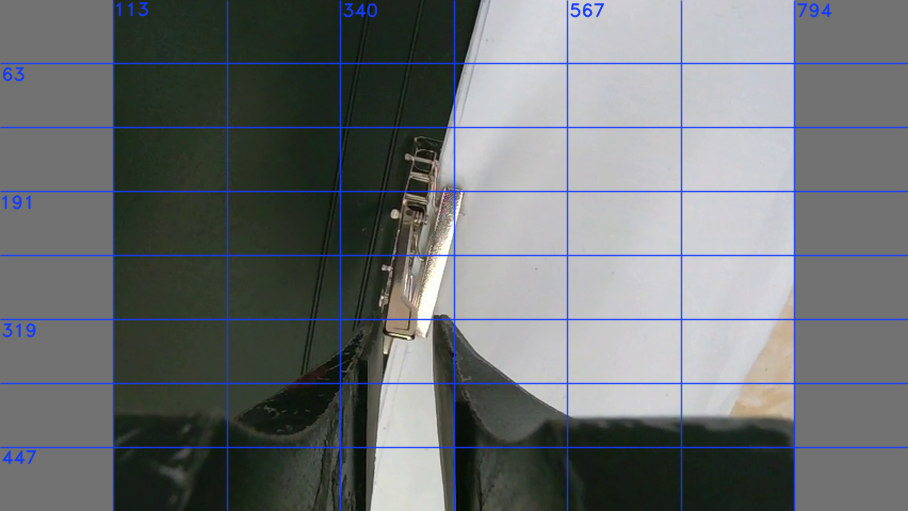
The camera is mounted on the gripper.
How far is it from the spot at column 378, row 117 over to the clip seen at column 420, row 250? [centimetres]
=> Approximately 5.8 cm.
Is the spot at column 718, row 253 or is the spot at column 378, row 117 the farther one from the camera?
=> It's the spot at column 718, row 253.
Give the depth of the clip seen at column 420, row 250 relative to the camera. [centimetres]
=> Around 19.9 cm.
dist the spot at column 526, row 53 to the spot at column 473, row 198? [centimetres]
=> Roughly 6.3 cm in a straight line.
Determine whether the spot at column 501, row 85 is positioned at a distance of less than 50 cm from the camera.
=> Yep
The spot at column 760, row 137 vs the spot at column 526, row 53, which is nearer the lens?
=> The spot at column 526, row 53, it seems.
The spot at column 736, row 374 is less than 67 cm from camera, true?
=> Yep
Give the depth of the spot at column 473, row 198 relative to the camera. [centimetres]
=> The camera is 20.4 cm from the spot at column 473, row 198.
